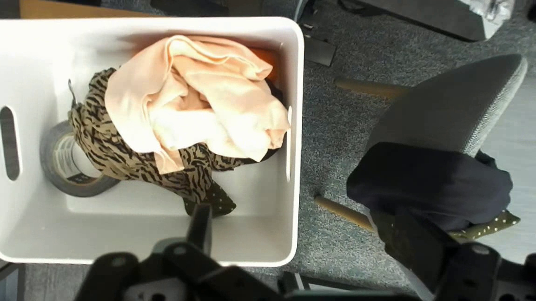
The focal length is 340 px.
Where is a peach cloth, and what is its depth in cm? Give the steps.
Pixel: (188, 96)
Edges: (108, 112), (269, 91)
Span in pixels = sqrt((269 - 108)**2 + (112 - 91)**2) = 162 px
Actual span ~ 19.7 cm
Distance = focal length * actual span / span in pixels = 340 * 19.7 / 162 = 41.3 cm
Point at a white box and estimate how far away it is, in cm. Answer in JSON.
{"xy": [55, 228], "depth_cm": 52.0}
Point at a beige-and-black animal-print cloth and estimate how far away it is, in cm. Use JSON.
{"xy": [123, 164], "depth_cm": 48.5}
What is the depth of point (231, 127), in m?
0.408
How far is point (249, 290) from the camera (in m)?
0.089
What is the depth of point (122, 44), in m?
0.452
